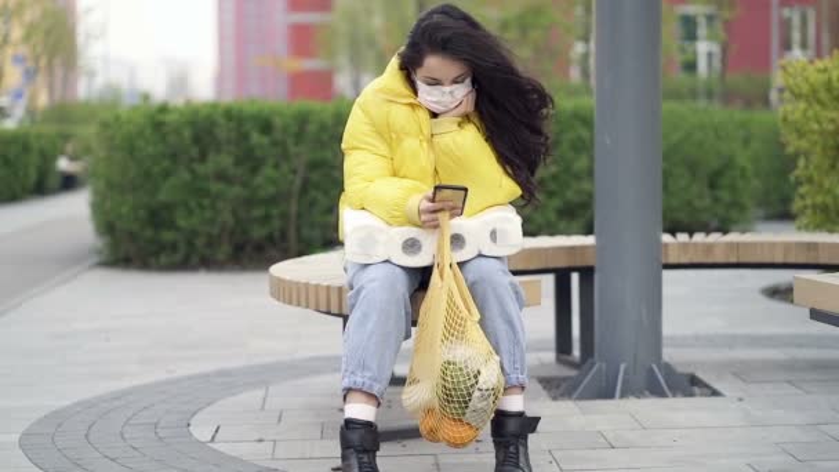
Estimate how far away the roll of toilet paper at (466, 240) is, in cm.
470.7
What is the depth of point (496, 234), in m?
4.77
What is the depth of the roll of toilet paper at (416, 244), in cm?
469.9
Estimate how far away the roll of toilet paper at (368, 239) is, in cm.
467.6
